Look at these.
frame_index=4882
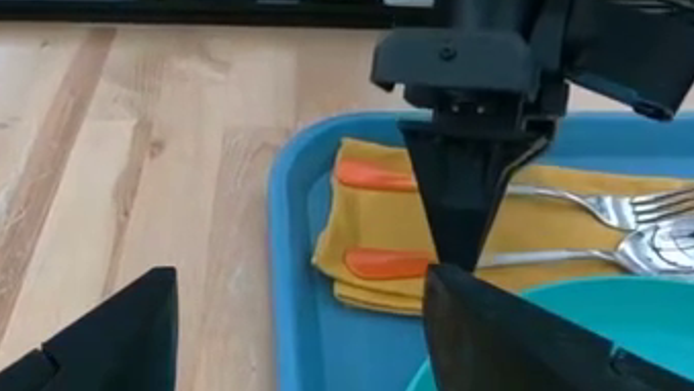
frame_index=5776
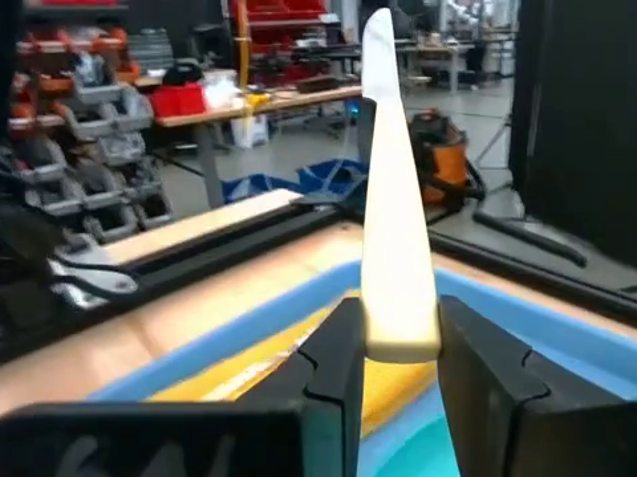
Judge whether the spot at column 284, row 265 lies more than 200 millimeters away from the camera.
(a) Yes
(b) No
a
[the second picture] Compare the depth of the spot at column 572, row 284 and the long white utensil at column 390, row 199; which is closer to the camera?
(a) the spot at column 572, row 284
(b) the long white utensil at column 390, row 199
b
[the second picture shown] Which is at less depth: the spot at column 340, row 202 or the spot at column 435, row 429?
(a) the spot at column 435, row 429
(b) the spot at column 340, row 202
a
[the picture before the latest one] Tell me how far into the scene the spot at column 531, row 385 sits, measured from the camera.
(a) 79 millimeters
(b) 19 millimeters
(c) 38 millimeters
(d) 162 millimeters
a
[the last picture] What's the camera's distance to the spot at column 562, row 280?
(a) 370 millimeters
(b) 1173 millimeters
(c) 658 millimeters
a
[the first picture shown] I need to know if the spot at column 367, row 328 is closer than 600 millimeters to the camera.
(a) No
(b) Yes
b
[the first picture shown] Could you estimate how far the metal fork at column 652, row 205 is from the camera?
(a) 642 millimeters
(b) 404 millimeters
b
